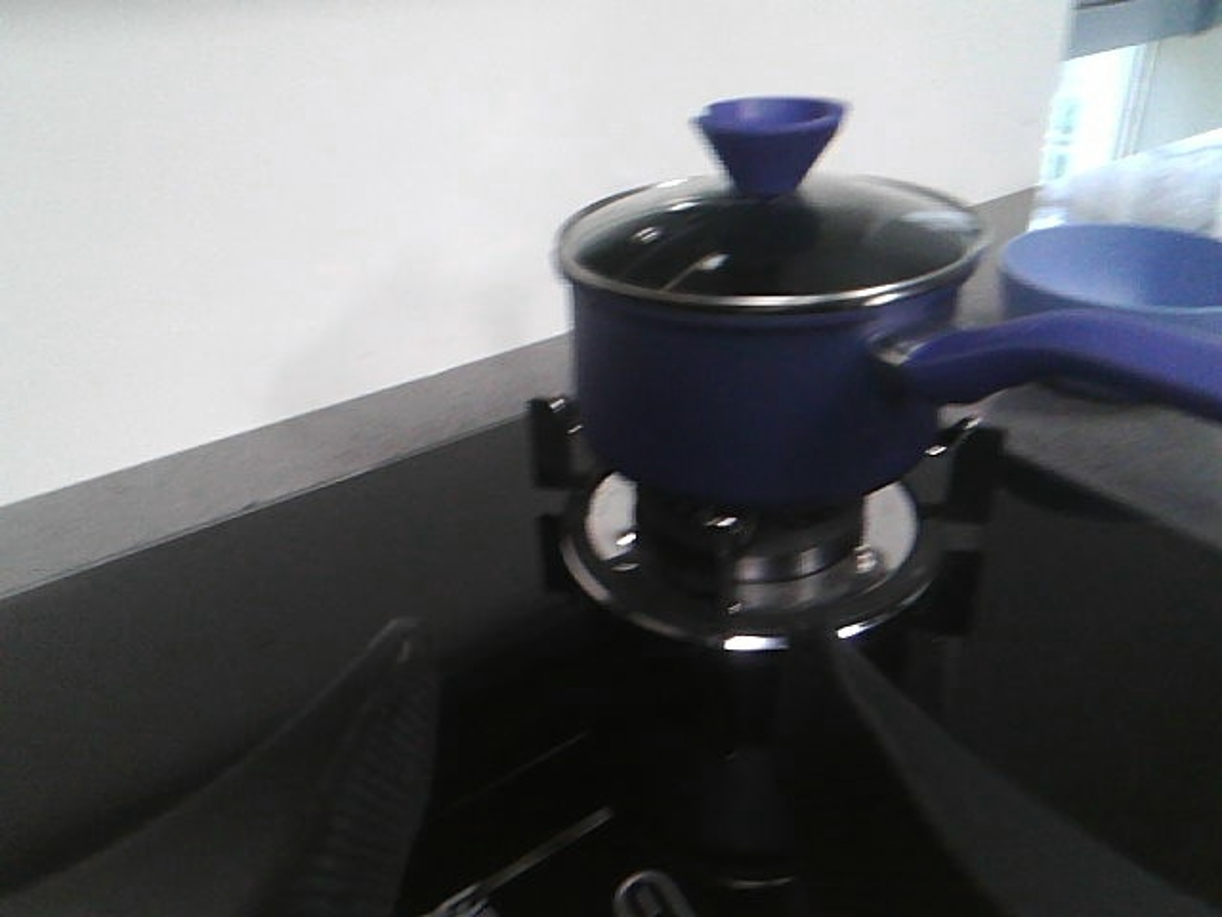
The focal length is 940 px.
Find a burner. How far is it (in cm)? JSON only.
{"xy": [701, 574], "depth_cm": 38.7}
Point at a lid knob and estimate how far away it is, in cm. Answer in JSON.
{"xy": [770, 138], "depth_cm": 33.6}
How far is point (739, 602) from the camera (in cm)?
38.8
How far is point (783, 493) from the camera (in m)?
0.34
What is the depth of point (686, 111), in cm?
65.4
